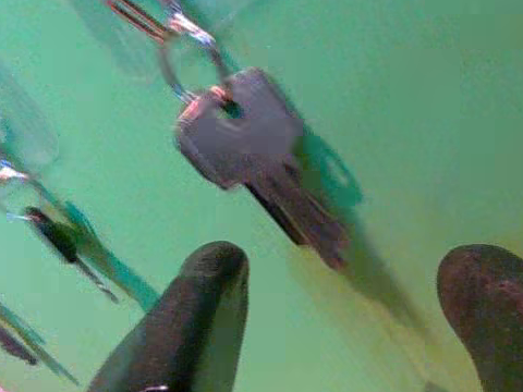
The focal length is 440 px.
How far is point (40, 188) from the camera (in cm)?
15.4
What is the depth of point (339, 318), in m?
0.14
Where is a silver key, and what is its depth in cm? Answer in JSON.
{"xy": [246, 148], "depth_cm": 10.0}
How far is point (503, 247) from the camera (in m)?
0.10
